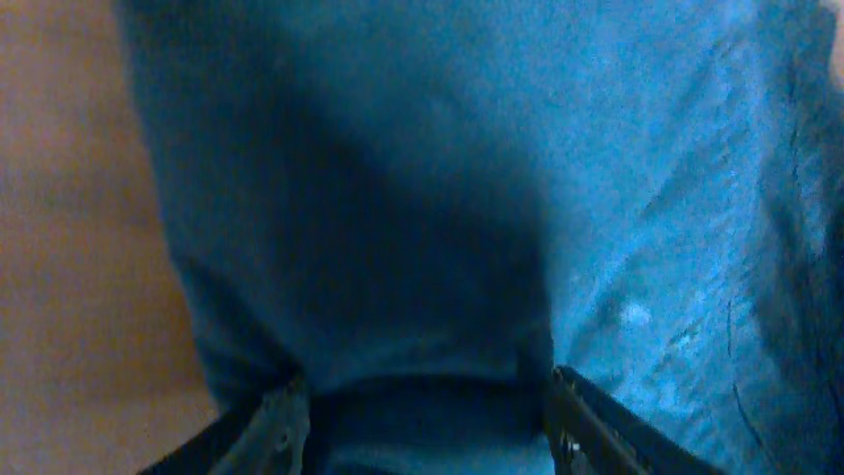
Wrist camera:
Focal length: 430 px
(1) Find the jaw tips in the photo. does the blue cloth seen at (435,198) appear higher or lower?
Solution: Higher
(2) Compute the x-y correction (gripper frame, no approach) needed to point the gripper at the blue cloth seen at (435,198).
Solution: 0.4 cm to the right; 3.5 cm up
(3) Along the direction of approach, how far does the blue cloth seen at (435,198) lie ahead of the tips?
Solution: Approx. 2.7 cm
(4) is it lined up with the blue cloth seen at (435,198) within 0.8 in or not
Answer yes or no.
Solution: No
